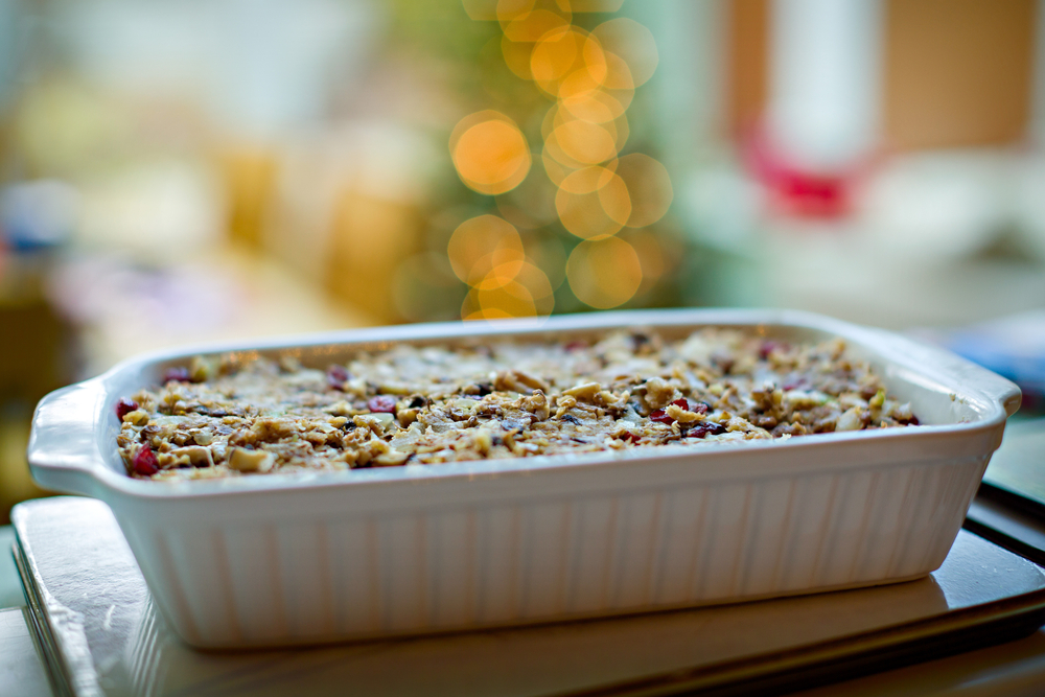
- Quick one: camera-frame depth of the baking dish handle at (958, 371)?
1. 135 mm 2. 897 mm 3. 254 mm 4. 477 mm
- 4. 477 mm
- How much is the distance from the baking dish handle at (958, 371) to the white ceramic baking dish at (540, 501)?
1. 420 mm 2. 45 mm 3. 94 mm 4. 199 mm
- 4. 199 mm
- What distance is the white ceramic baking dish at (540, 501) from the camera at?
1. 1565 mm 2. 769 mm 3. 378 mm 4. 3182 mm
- 3. 378 mm
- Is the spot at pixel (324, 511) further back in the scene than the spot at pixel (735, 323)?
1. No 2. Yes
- 1. No
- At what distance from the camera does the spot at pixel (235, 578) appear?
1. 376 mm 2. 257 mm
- 1. 376 mm
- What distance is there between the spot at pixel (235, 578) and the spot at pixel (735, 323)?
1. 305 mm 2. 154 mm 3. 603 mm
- 1. 305 mm
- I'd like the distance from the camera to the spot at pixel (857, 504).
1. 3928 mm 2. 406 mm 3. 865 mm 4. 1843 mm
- 2. 406 mm
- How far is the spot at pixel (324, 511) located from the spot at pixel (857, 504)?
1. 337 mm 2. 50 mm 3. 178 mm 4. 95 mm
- 3. 178 mm
